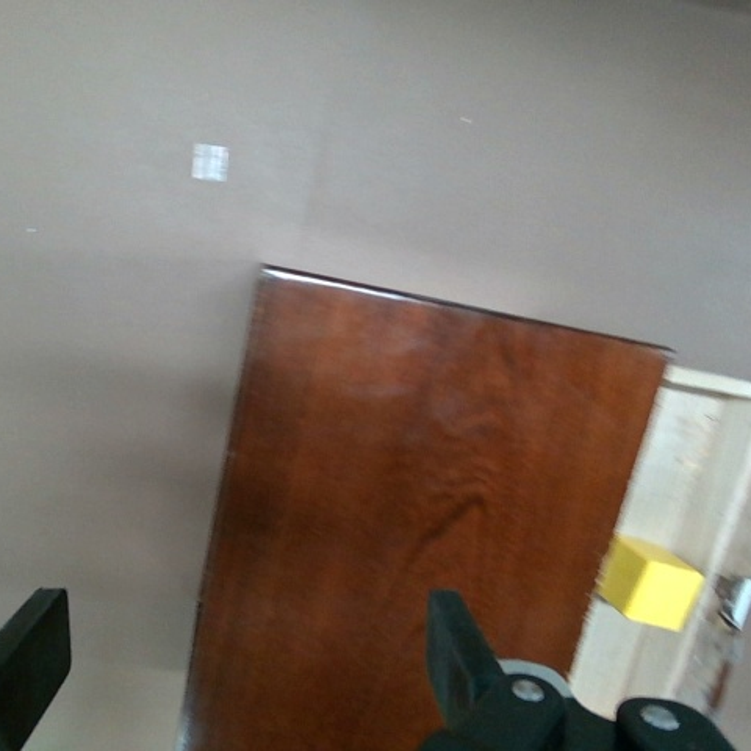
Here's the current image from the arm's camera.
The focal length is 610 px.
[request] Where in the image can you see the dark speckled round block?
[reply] No dark speckled round block in view
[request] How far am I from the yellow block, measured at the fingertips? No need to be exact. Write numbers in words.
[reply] Forty-one centimetres
